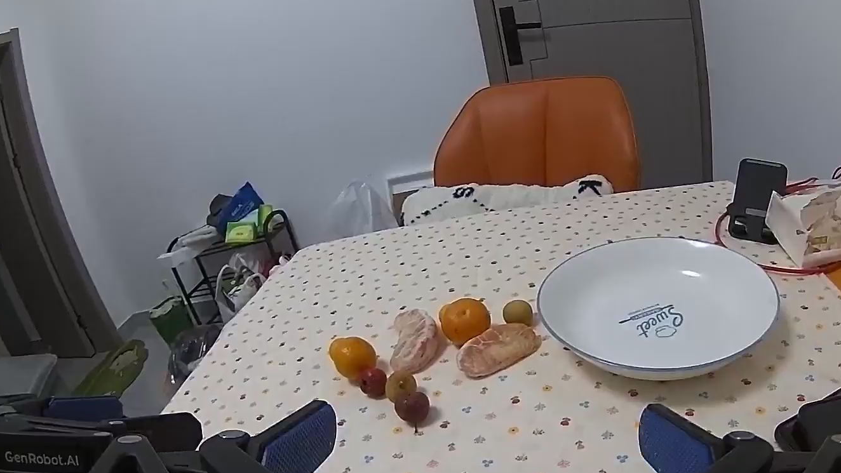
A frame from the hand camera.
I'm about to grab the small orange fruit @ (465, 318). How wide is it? 4.4 centimeters
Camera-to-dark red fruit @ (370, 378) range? 38.0 centimeters
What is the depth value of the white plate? 41.5 centimeters
